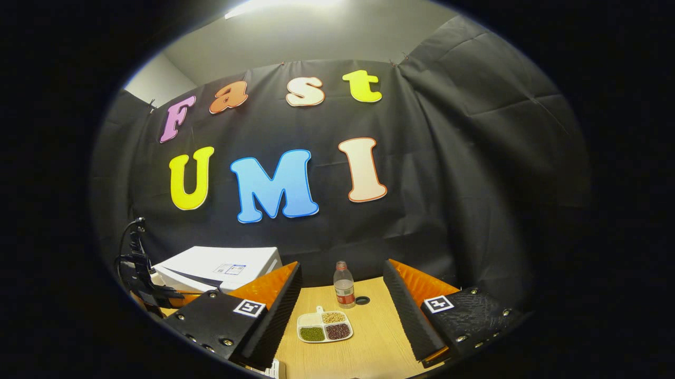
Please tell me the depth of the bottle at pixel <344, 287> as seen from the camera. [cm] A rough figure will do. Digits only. 43
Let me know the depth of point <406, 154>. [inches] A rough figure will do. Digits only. 29
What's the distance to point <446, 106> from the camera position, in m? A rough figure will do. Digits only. 0.57
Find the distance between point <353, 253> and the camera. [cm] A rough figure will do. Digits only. 66
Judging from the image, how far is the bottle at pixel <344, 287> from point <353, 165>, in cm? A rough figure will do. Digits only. 53
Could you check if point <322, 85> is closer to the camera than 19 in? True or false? False.
